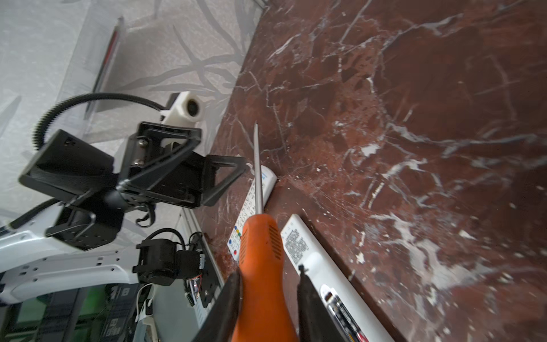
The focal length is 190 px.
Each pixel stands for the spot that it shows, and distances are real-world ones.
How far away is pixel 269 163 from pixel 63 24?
2.002 feet

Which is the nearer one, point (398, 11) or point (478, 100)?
point (478, 100)

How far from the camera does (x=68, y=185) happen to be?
0.699 ft

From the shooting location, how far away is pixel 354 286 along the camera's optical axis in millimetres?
220

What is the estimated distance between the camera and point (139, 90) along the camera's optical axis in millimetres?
594

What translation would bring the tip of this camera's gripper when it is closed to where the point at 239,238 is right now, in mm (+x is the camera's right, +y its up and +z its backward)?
(-53, -71, -289)

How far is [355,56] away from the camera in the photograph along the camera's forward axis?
0.301 metres

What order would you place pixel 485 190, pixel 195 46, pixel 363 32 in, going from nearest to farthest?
pixel 485 190 → pixel 363 32 → pixel 195 46

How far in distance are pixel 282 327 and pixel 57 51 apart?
758 mm

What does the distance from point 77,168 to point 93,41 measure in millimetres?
415

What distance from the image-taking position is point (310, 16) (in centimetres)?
42.3

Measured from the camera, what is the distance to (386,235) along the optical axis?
0.682 feet

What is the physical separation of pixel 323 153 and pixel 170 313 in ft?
2.138

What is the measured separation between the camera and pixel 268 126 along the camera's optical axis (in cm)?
44.0

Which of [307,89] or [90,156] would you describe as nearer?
[90,156]

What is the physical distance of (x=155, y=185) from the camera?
0.204 metres

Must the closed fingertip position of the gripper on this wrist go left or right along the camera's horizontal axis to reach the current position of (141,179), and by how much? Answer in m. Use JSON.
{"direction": "left", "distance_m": 0.118}

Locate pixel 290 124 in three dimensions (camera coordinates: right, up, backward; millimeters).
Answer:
(47, 89, -381)

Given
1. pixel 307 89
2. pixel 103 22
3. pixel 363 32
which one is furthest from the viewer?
pixel 103 22

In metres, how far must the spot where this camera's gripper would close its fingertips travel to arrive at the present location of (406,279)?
0.171

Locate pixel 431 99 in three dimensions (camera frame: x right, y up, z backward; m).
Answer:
(0.179, 0.074, -0.208)

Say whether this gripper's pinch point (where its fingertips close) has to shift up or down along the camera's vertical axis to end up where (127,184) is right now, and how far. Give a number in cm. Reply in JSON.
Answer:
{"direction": "up", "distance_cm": 4.0}

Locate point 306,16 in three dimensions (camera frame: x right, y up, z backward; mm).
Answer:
(91, 330, -435)

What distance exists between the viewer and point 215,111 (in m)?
0.727

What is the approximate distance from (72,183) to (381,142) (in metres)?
0.361

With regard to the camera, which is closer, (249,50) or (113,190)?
(113,190)

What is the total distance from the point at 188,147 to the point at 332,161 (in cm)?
20.0
